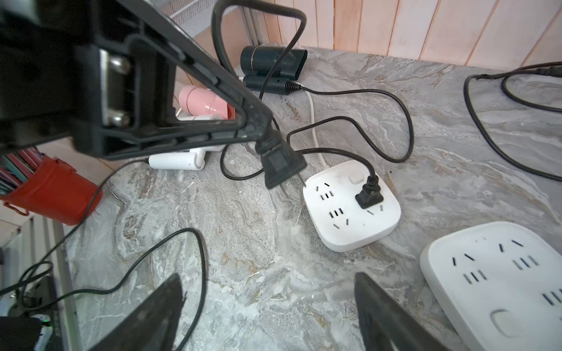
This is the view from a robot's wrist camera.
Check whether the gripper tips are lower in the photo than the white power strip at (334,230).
Yes.
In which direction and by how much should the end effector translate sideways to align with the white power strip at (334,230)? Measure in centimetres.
About 7 cm right, I think.
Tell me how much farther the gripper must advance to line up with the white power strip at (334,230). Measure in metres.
Around 0.12 m to go.
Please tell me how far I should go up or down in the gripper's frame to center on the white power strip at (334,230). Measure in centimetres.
Move the gripper 7 cm down.
